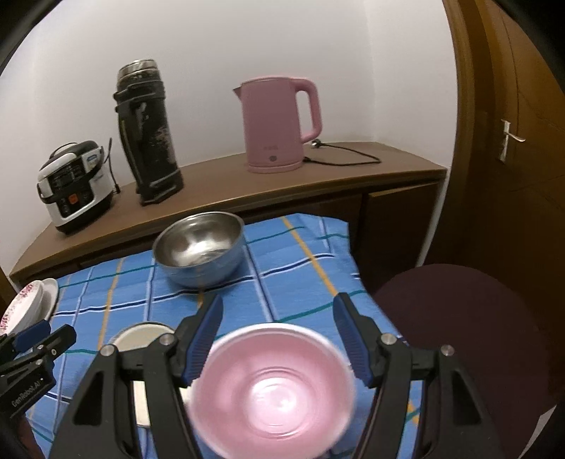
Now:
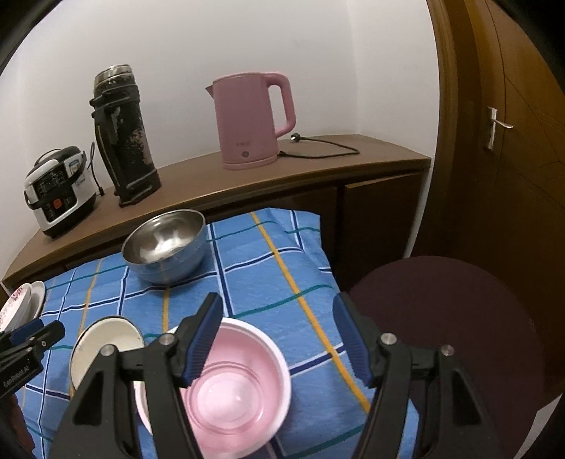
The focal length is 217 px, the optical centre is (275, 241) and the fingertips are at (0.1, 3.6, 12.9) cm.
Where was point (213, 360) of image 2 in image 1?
[262, 365]
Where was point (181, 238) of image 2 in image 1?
[216, 241]
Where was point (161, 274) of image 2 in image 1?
[198, 278]
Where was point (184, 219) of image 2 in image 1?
[219, 221]
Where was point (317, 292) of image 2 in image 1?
[357, 297]
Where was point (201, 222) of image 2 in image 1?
[239, 225]
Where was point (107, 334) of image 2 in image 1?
[143, 339]
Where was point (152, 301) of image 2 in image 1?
[185, 305]
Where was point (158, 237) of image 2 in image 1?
[190, 238]
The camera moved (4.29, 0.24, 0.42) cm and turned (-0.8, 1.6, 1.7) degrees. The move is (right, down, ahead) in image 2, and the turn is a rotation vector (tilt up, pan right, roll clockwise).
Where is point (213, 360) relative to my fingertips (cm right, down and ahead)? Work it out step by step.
Same point in image 1: (262, 365)
Lens distortion: too large to triangulate
Depth ≈ 16.9 cm
Right of the camera ≈ -5.7 cm
Down from the camera ≈ 10.8 cm
From the fingertips = (right, down, depth) - fingertips = (-5.7, 10.8, 16.9) - (0.1, 3.6, 12.9) = (-5.8, 7.2, 4.0) cm
Between the fingers? no
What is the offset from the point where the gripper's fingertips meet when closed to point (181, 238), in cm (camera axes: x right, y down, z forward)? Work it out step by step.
Same point in image 1: (216, 241)
Lens distortion: too large to triangulate
Depth ≈ 29.9 cm
Right of the camera ≈ -13.9 cm
Down from the camera ≈ -0.4 cm
From the fingertips = (right, down, depth) - fingertips = (-13.9, -0.4, 29.9) - (0.1, 3.6, 12.9) = (-14.0, -4.0, 17.0) cm
Between the fingers? no
